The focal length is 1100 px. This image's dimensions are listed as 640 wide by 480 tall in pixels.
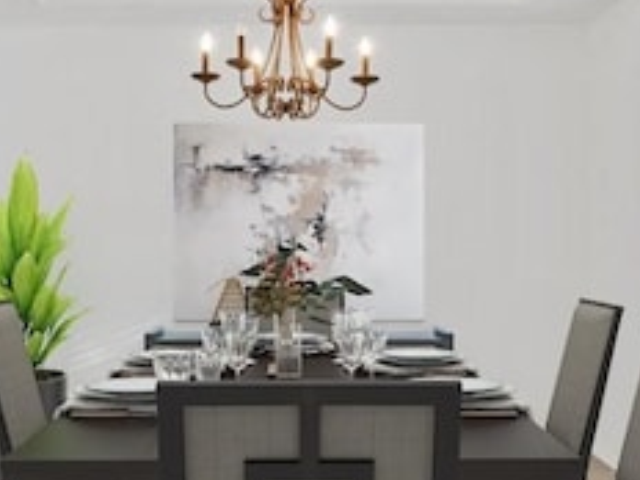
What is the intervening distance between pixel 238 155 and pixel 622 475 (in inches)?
135

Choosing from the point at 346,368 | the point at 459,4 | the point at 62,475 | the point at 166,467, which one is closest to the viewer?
the point at 166,467

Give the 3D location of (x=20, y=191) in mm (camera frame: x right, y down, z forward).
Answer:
(-1470, -237, 5374)

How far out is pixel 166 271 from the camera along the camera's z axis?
6.07 meters

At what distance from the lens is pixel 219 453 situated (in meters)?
1.79

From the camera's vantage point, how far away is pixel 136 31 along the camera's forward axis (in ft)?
20.0

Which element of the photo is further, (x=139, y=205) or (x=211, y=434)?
(x=139, y=205)

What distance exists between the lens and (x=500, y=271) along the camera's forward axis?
616 centimetres

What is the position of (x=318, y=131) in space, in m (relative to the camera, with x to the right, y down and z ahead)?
(-0.01, -0.60, 6.07)

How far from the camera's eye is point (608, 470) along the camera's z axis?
5.62 meters

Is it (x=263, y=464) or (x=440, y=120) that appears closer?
(x=263, y=464)

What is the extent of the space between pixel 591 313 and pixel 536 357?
9.33 ft

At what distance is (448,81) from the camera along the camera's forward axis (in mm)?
6150

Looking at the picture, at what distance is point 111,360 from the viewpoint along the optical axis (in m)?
6.05

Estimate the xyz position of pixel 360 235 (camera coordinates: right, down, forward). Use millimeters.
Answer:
(216, -23, 6068)

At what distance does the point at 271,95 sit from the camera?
4.09 metres

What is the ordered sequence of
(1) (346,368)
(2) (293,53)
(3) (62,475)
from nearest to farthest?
(3) (62,475) < (1) (346,368) < (2) (293,53)

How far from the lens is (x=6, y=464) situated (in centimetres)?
222

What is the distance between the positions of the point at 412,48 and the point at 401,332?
5.19 feet

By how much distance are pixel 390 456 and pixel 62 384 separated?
4162mm

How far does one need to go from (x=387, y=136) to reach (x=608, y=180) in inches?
47.2

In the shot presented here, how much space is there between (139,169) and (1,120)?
0.81 metres

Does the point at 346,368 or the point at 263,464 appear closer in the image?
the point at 263,464
